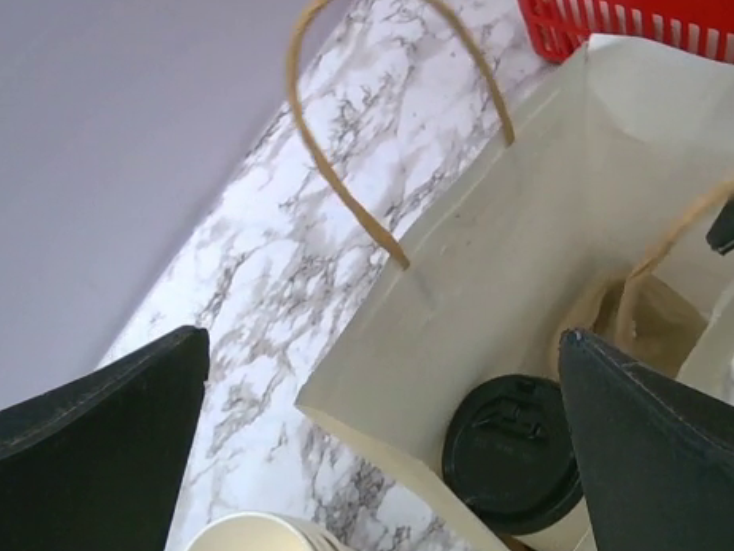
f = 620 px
Q: How much larger is the depth of pixel 234,310 than that of pixel 444,278?
A: 32.9 cm
Q: Is pixel 18,246 at less than 100 cm from the camera? Yes or no?
A: Yes
Q: Can you measure pixel 444,278 to pixel 418,84?
A: 44.5 cm
Q: Out of pixel 181,547 and pixel 418,84, which one is the farther away?
A: Pixel 418,84
Q: Which one is more in the foreground, pixel 555,116 or pixel 653,204?
A: Pixel 555,116
Q: How far is pixel 181,547 away from pixel 653,204?
A: 44.6 cm
Q: Say how far pixel 18,246 is from pixel 234,310.
A: 19.0 cm
